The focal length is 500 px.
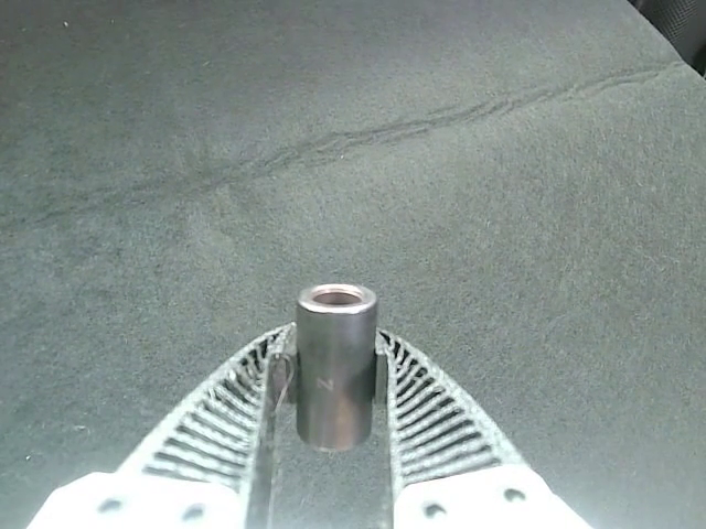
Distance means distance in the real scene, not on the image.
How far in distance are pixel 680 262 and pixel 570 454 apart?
148mm

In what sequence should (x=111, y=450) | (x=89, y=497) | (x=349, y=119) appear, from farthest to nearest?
(x=349, y=119), (x=111, y=450), (x=89, y=497)

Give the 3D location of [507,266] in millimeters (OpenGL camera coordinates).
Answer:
(92, -5, -288)

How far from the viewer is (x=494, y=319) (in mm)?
272

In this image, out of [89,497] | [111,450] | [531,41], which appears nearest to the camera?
[89,497]

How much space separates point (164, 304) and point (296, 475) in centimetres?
10.1

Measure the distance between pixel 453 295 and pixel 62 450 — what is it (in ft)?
0.65

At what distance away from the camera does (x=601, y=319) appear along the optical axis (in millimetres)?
283

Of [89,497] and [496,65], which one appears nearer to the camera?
[89,497]

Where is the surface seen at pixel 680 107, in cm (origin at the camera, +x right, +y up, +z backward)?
(24.8, 11.2, -37.5)

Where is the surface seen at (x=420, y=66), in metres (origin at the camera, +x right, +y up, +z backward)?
(0.050, 0.132, -0.348)

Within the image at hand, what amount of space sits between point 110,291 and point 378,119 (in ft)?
0.61

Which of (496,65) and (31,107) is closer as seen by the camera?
(31,107)

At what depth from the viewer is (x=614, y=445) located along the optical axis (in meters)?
0.25

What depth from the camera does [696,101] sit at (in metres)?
0.38

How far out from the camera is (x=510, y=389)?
255 mm

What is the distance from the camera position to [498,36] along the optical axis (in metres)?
0.38

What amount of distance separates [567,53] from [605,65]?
0.03m

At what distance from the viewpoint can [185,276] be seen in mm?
252

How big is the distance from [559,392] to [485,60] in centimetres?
23.5

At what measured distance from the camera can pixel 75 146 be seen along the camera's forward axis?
0.895 feet

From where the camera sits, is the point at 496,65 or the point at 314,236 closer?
the point at 314,236

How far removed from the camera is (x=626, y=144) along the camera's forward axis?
34.6 centimetres
